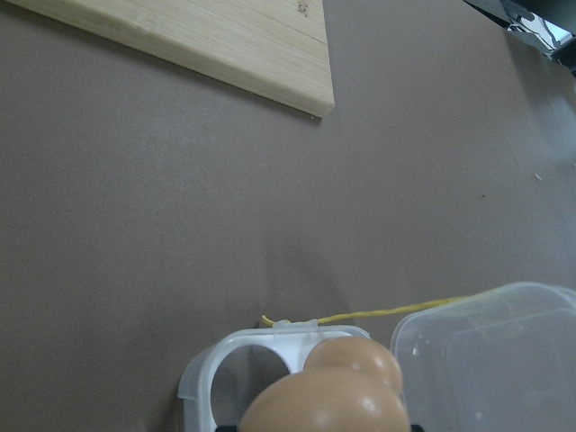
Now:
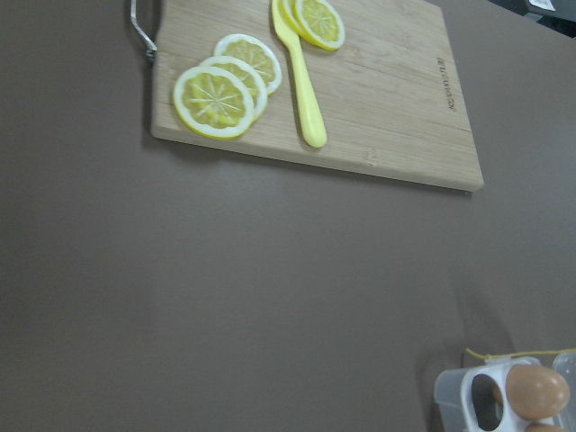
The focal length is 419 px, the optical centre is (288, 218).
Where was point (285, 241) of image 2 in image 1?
out of view
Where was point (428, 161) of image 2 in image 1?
[247, 54]
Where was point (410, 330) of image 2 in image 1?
[162, 275]
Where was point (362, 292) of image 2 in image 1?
[75, 200]
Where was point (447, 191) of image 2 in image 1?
[283, 109]
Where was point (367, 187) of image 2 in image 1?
[139, 67]
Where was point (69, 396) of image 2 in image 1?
out of view
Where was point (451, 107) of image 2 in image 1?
[302, 11]
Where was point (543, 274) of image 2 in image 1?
[418, 241]
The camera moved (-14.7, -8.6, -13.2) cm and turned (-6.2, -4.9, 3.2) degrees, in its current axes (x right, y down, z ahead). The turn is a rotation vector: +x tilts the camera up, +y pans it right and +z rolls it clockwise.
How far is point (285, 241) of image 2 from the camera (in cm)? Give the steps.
Same point in image 1: out of view, so can't triangulate
Estimated depth ≈ 32.5 cm
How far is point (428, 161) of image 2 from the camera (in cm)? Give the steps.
Same point in image 1: (247, 54)
Lens distortion: small
Without the rotation = (247, 54) rotated by (6.2, 4.9, -3.2) degrees = (271, 2)
Parallax in y = 2 - 161 = -159 px
Pixels from centre = 2 - 218 = -216 px
Depth = (focal length × move down - pixels from centre × move ahead) / parallax = (419 × (-8.6) - (-216) × (-13.2)) / (-159) = (-3603.4 - 2851.2) / (-159) = -6454.6 / (-159) = 40.6 cm
